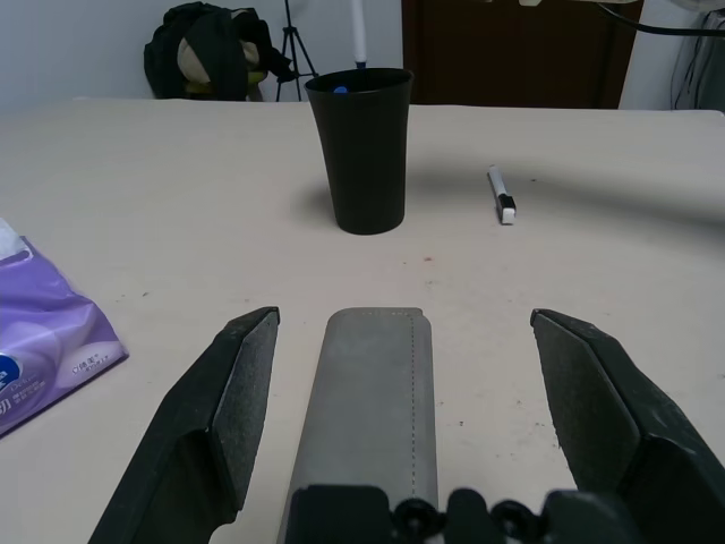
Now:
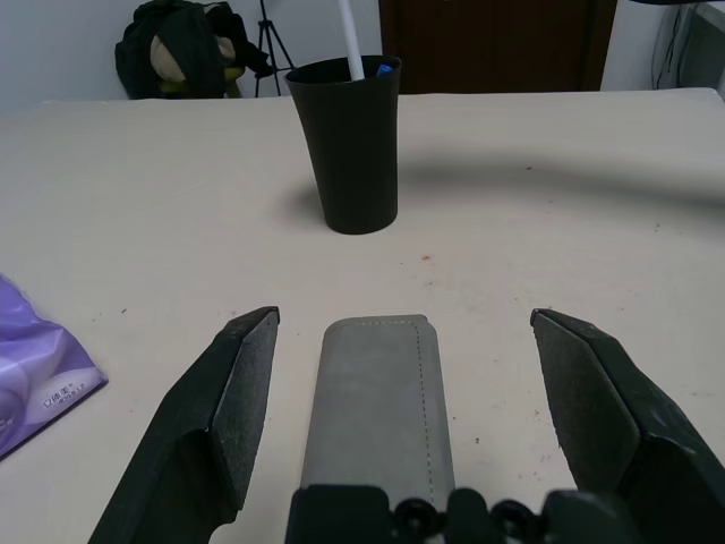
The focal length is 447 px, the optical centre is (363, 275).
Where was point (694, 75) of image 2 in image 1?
[714, 97]
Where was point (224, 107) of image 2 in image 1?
[246, 109]
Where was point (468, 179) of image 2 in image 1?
[474, 188]
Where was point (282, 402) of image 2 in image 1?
[286, 382]
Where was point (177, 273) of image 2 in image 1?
[195, 263]
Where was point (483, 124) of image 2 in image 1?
[493, 136]
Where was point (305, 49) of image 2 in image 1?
[327, 56]
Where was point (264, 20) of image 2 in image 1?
[289, 27]
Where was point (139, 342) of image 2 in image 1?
[158, 323]
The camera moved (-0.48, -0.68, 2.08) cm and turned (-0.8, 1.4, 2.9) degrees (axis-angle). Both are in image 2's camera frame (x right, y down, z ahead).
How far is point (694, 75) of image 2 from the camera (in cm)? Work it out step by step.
Same point in image 1: (714, 97)
Lens distortion: small
Corrected for the turn = (714, 97) rotated by (0.8, -1.4, -2.9) degrees = (689, 76)
Disparity in x = 689 − 694 = -5 px, too small to triangulate
Depth by eye ≈ 168.3 cm
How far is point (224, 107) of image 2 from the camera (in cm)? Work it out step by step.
Same point in image 1: (246, 109)
Lens distortion: small
Corrected for the turn = (246, 109) rotated by (0.8, -1.4, -2.9) degrees = (225, 107)
Disparity in x = 225 − 224 = 1 px, too small to triangulate
Depth by eye ≈ 72.9 cm
